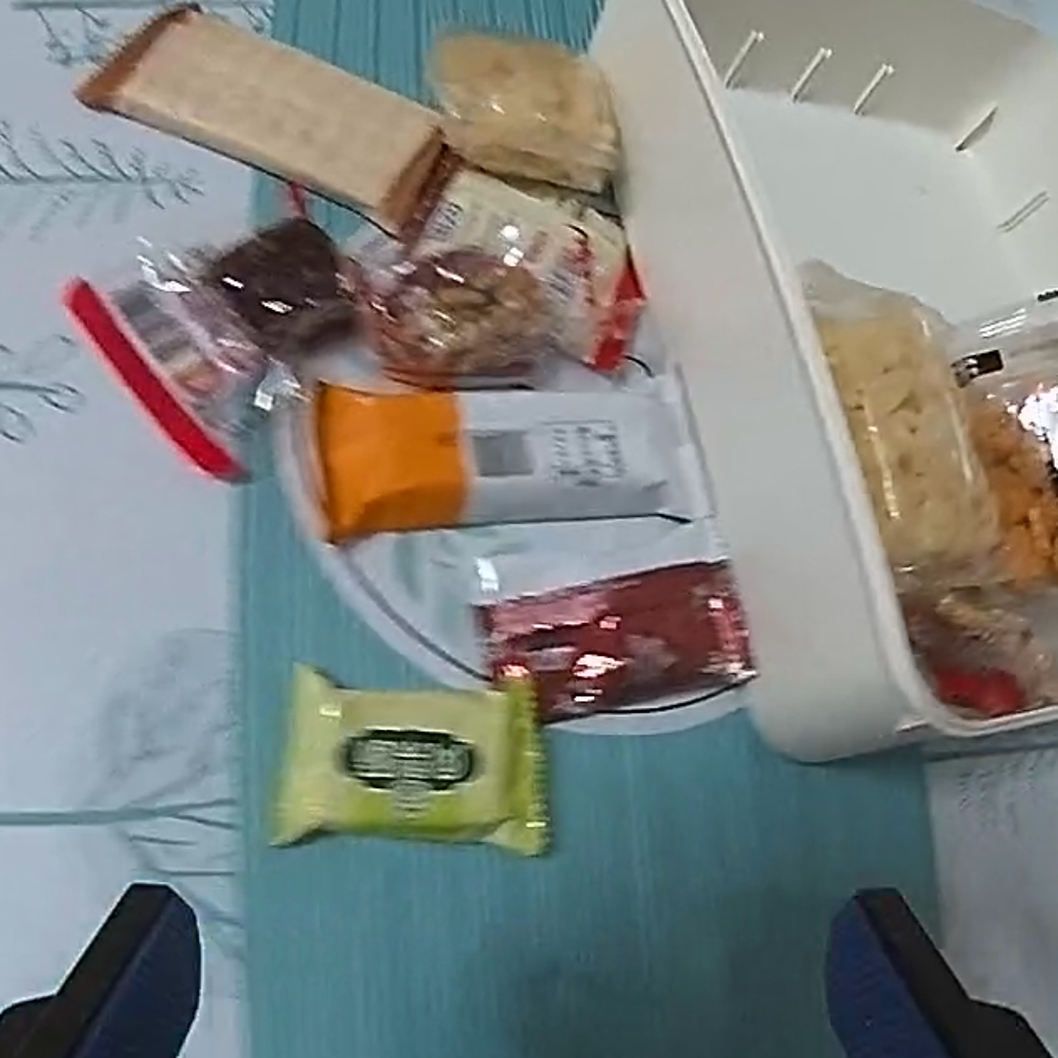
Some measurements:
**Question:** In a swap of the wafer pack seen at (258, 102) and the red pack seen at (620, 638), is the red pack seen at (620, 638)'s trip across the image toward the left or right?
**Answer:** left

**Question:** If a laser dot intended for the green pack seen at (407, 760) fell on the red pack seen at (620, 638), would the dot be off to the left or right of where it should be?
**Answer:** right

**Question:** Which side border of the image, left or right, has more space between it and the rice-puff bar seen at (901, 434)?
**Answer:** left

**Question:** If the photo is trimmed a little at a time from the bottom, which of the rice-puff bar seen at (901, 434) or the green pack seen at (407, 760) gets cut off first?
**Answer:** the green pack

